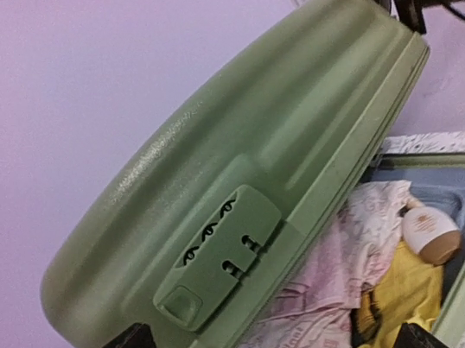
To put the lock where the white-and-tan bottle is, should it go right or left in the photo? right
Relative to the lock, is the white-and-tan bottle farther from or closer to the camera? farther
